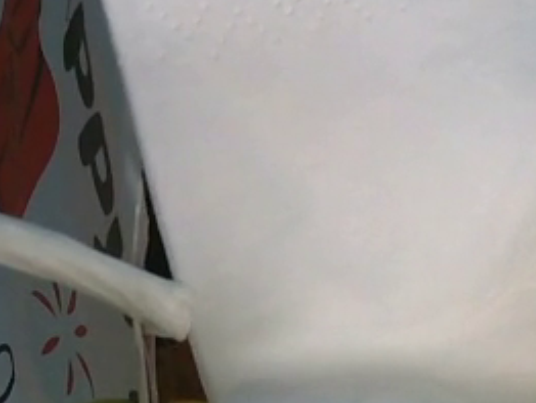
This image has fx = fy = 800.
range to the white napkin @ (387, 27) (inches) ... 3.5
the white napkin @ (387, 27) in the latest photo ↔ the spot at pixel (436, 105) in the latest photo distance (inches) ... 0.4
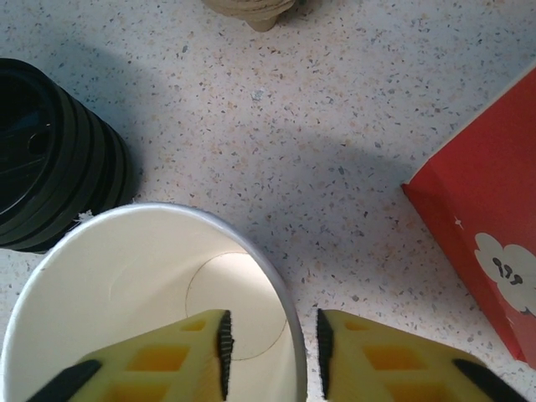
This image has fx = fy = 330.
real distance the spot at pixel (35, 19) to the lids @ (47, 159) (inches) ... 6.9
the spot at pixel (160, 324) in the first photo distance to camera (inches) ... 2.9
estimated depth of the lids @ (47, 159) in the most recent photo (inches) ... 5.7
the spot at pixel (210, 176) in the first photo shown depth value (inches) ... 3.1
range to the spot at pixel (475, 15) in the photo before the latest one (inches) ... 3.7
